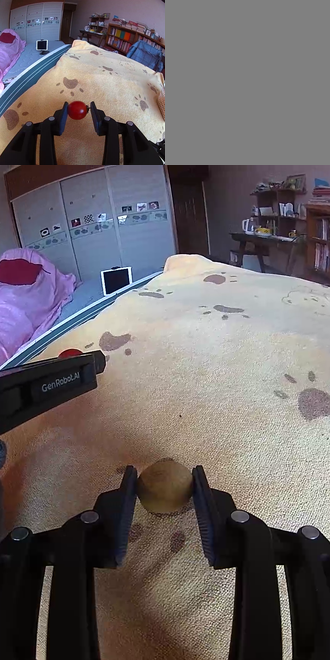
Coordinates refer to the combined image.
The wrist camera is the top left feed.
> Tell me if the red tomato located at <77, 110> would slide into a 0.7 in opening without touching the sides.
No.
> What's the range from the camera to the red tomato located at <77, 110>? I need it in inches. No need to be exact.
~4 in.
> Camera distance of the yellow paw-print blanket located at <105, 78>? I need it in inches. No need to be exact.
~9 in.
